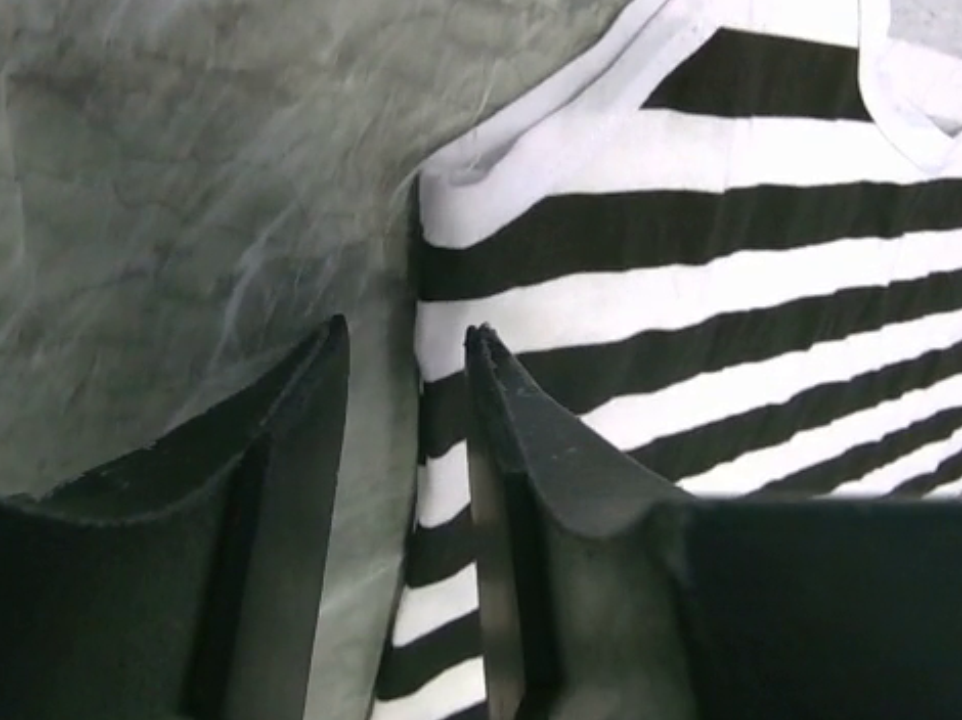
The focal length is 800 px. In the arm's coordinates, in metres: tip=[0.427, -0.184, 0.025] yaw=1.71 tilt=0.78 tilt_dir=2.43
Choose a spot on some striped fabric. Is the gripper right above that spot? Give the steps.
Striped fabric: pixel (780, 236)
Where the gripper would land: (374, 321)
Gap right in the image ≈ 0.131 m
Gap up in the image ≈ -0.010 m, after correcting for the viewing angle (in raw pixels, the point is above the landing spot)
Image right, in the arm's axes = (cos(yaw), sin(yaw)) = (cos(1.71), sin(1.71)) = (-0.139, 0.990)
Image up, in the arm's axes = (-sin(yaw), cos(yaw)) = (-0.990, -0.139)
Move = gap right * image right + gap up * image up = 0.131 * (-0.139, 0.990) + (-0.010) * (-0.990, -0.139) = (-0.008, 0.131) m
New position = tip + move = (0.427, -0.184) + (-0.008, 0.131) = (0.419, -0.053) m
Distance to move = sqrt((-0.008)^2 + 0.131^2) = 0.131 m
Lined up (within 0.02 m)? 0.131 >= 0.02, so no
